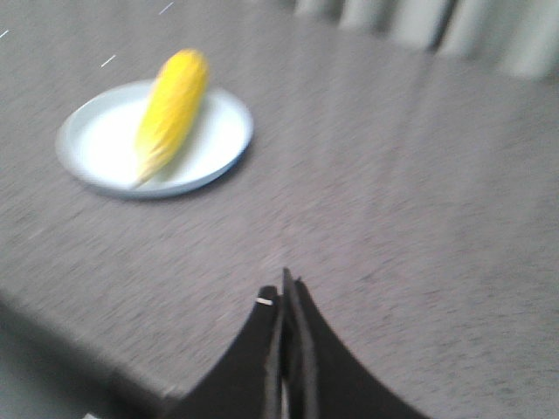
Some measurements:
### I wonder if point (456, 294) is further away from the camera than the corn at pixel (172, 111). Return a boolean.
False

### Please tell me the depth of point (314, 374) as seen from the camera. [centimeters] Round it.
7

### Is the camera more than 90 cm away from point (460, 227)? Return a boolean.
False

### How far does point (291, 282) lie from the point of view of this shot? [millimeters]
104

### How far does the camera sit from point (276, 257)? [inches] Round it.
14

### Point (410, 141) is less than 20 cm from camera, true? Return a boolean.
False

